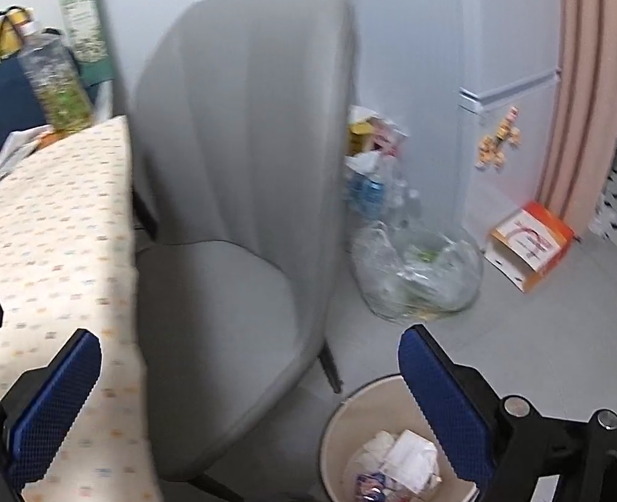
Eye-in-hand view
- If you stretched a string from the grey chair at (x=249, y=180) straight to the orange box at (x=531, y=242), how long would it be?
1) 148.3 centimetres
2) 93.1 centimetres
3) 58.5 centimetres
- 2
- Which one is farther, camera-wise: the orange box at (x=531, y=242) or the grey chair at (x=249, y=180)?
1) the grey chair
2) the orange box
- 2
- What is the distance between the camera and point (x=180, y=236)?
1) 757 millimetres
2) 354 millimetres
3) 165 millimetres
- 1
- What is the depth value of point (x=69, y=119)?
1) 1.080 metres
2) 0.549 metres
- 2
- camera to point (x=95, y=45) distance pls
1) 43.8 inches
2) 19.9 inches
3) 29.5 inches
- 3
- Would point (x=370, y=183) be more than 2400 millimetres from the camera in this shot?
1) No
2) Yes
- 1
